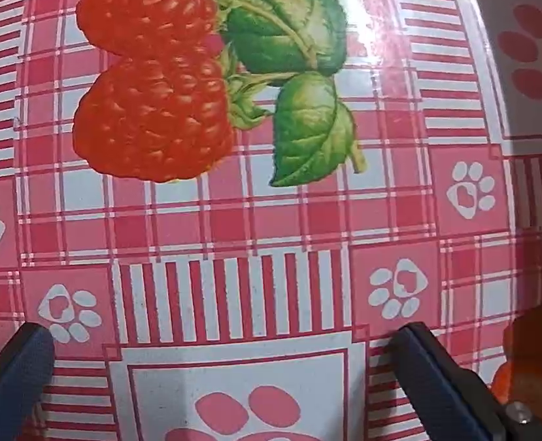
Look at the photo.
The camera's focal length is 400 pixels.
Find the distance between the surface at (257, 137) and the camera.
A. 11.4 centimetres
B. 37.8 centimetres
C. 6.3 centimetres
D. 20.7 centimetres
A
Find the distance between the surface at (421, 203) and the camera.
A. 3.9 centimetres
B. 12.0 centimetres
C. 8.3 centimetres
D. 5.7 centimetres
B
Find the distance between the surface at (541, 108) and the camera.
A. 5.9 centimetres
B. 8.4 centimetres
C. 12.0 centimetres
C
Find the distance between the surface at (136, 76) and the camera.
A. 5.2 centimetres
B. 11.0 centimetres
B
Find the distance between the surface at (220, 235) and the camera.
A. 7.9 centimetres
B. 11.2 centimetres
B
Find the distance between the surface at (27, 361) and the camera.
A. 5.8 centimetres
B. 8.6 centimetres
B
